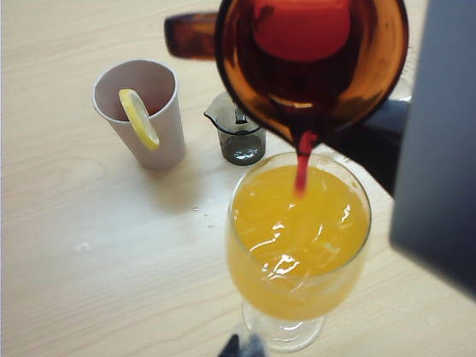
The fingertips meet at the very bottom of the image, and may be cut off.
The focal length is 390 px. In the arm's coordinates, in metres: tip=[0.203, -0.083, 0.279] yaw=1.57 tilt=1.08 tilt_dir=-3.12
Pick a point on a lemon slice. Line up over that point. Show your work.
Lemon slice: at (132, 102)
Where the gripper would land: below the image
Gap right in the image: about -0.112 m
Gap up in the image: about 0.204 m
Image right, in the arm's axes = (cos(yaw), sin(yaw)) = (cos(1.57), sin(1.57)) = (0.001, 1.000)
Image up, in the arm's axes = (-sin(yaw), cos(yaw)) = (-1.000, 0.001)
Move = gap right * image right + gap up * image up = -0.112 * (0.001, 1.000) + 0.204 * (-1.000, 0.001) = (-0.204, -0.112) m
Goal = tip + move = (0.203, -0.083) + (-0.204, -0.112) = (-0.001, -0.195) m
Length of the move = sqrt((-0.204)^2 + (-0.112)^2) = 0.233 m
Lined up to begin with (within 0.02 m)? 0.233 >= 0.02, so no
